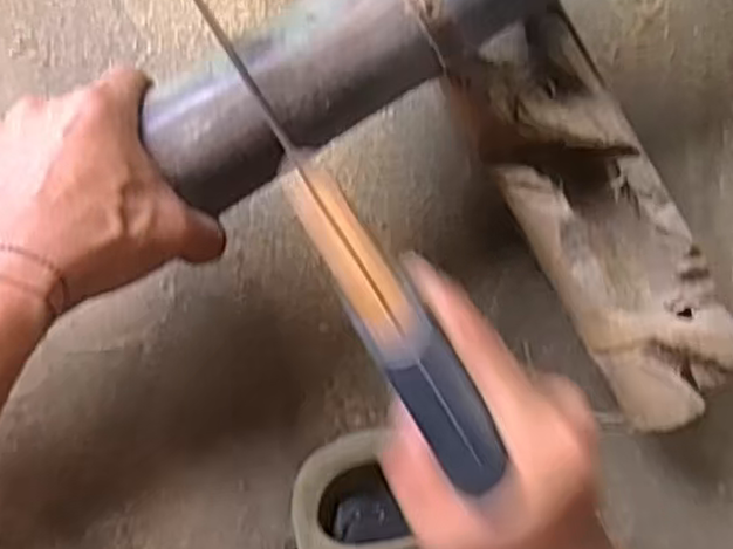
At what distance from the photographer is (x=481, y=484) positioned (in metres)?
0.308

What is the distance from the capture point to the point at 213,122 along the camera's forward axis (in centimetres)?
35.9

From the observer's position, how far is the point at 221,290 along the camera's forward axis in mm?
484

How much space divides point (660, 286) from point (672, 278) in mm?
10

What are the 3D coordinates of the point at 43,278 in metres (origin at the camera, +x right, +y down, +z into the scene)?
(-0.112, 0.000, 0.298)

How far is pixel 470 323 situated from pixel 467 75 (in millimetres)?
158

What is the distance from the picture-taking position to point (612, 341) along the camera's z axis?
445 mm

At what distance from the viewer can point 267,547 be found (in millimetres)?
508

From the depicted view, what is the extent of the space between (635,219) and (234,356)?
0.246m

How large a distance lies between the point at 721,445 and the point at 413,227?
239 millimetres

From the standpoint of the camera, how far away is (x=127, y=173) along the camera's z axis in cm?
33.7

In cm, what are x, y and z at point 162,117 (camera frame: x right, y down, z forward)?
(-8.8, -7.0, 36.0)

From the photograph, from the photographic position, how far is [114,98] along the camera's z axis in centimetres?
34.6

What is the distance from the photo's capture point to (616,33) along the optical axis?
48.2 cm

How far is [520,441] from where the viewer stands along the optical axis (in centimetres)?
31.0

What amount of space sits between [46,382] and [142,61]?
0.186m

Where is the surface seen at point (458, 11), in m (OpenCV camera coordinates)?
(0.042, -0.120, 0.359)
